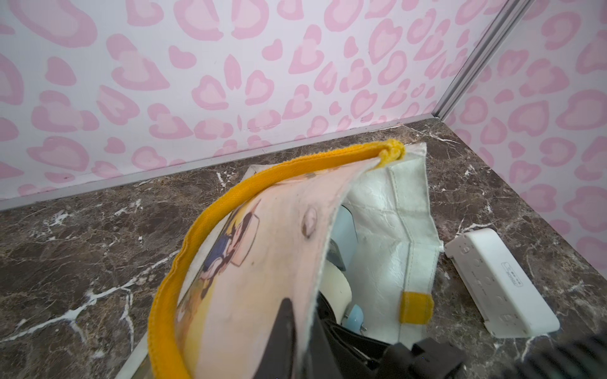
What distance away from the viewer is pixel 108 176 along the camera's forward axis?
0.422 meters

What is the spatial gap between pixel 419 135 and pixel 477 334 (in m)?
0.425

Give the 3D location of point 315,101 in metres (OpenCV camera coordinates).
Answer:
(0.042, -0.184, 0.474)

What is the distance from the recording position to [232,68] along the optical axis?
1.189ft

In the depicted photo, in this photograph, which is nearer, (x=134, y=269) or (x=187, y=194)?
(x=134, y=269)

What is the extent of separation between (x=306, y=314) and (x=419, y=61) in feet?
1.975

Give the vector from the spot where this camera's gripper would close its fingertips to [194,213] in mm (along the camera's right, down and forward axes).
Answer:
(-187, -9, 292)

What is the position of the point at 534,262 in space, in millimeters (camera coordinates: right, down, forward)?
(446, 130, 397)

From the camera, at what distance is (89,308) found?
0.296 m

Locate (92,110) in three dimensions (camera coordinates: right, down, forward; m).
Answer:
(-0.320, -0.117, 0.333)

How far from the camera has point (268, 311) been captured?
9.5 centimetres

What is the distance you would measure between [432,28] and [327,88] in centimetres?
24.6

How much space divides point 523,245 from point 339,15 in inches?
21.10

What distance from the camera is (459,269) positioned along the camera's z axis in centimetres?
36.5

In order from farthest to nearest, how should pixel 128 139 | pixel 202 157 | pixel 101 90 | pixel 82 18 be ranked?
pixel 202 157, pixel 128 139, pixel 101 90, pixel 82 18

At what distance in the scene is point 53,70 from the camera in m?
0.283

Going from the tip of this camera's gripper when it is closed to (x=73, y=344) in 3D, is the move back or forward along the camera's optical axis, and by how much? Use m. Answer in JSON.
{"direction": "forward", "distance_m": 0.178}

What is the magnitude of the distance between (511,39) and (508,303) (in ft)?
1.792

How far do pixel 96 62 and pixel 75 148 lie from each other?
0.530ft

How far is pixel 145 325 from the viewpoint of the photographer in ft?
0.957

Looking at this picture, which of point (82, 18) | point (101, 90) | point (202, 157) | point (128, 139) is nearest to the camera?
point (82, 18)

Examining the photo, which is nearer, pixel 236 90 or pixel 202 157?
pixel 236 90

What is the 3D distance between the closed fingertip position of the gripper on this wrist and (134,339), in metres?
0.316

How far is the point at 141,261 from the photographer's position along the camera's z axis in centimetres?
33.6

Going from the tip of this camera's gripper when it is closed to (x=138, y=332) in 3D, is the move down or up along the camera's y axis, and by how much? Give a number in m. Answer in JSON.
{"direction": "down", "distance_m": 0.132}

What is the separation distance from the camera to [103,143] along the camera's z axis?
1.238ft

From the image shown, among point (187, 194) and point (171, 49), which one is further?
point (187, 194)
